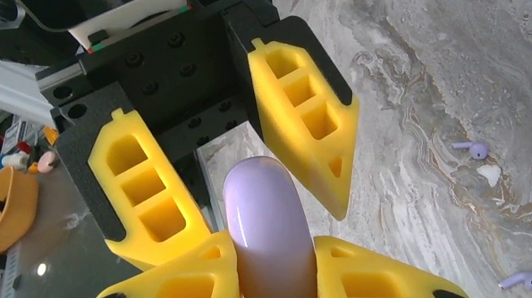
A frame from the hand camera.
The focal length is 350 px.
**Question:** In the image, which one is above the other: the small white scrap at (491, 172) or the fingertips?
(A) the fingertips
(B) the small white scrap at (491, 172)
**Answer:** B

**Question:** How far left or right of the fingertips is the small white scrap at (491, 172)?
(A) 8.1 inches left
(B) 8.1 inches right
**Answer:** B

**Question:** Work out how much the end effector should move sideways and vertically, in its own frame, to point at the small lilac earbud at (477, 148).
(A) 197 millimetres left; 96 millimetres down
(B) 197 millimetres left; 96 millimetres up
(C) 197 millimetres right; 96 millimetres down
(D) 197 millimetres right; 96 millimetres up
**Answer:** C

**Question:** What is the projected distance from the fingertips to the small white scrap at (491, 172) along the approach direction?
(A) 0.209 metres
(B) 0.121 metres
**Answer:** A

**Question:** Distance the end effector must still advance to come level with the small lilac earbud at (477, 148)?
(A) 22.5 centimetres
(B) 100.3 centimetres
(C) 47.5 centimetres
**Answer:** A

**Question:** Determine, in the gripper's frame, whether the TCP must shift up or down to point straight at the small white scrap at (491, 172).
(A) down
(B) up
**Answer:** A

